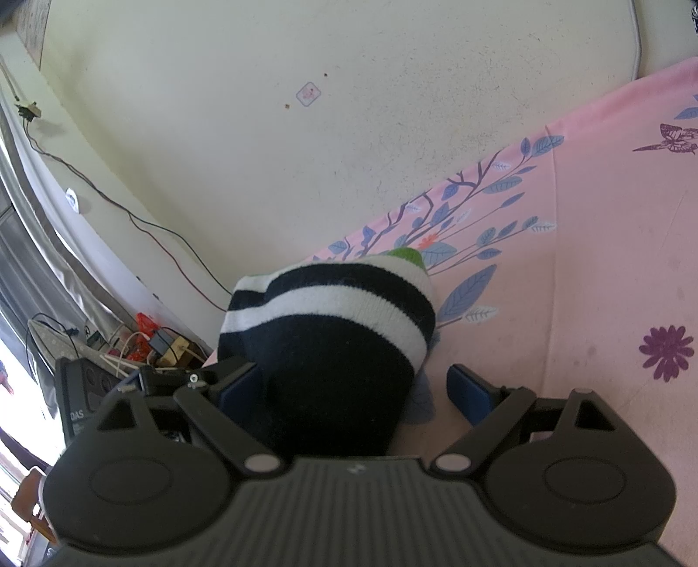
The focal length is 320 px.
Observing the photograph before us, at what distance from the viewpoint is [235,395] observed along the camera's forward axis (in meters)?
0.108

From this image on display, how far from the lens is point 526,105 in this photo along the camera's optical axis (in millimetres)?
287

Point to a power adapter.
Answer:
(162,345)

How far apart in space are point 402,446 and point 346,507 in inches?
4.96

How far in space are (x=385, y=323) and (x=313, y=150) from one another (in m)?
0.369

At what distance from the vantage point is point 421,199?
16.69 inches

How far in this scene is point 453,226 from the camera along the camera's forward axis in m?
0.317

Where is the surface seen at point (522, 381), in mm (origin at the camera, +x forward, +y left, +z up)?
(136, -79, -44)

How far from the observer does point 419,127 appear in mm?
362

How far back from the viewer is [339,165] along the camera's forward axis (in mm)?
446

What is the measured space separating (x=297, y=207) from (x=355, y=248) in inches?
5.33

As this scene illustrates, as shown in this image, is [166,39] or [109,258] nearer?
[166,39]

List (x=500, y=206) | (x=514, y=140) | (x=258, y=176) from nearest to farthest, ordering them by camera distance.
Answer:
1. (x=500, y=206)
2. (x=514, y=140)
3. (x=258, y=176)

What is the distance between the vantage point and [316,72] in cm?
35.1

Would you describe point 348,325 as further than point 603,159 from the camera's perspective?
No

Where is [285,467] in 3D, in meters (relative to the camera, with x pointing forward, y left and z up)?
(0.055, 0.014, -0.034)

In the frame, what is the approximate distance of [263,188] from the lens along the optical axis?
0.532 metres

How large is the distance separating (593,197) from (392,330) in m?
0.181

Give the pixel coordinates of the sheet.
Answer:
[588,271]
